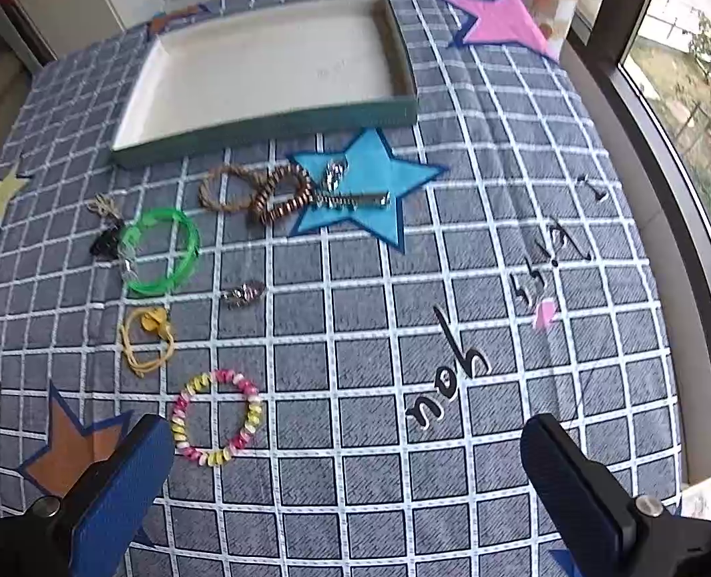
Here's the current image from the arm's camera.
Operator: Which is closest to the camera between the spot at pixel column 209, row 163 and the spot at pixel column 213, row 535?
A. the spot at pixel column 213, row 535
B. the spot at pixel column 209, row 163
Robot: A. the spot at pixel column 213, row 535
Operator: Give the depth of the spot at pixel column 635, row 269 relative to the camera.
A. 29 centimetres
B. 20 centimetres
Robot: A. 29 centimetres
Operator: Between the spot at pixel column 596, row 217 and the spot at pixel column 209, row 163, what's the distance?
A. 35 centimetres
B. 20 centimetres
C. 7 centimetres
D. 12 centimetres
Robot: A. 35 centimetres
Operator: From this vantage point, how far off is the spot at pixel column 426, row 37?
A. 40 centimetres
B. 73 centimetres
C. 240 centimetres
D. 133 centimetres
Robot: A. 40 centimetres
Operator: Guess how far the spot at pixel column 312, row 46 is from the lens.
A. 41 centimetres
B. 80 centimetres
Robot: A. 41 centimetres
